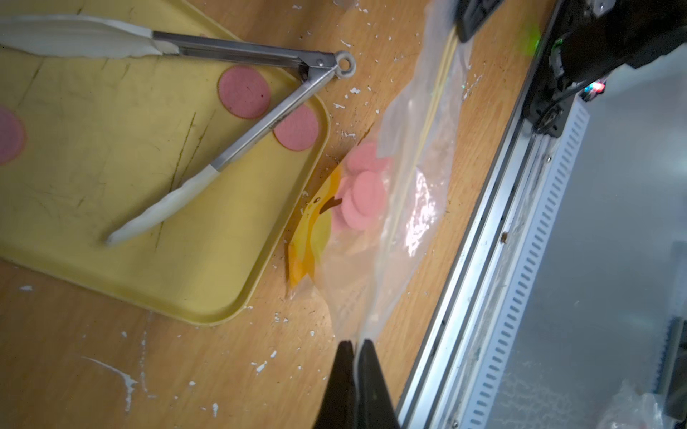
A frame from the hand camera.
What's the camera depth reading for the surface at (344,46)?
Approx. 25.3 cm.

Which is closer to where the photo was taken from, the surface at (481,362) or the surface at (298,78)?
The surface at (298,78).

Answer this for the image: the surface at (321,307) closer to the camera than the surface at (276,49)? True or false?
False.

What is the distance between the camera and the surface at (328,88)?
Approx. 24.9 cm.

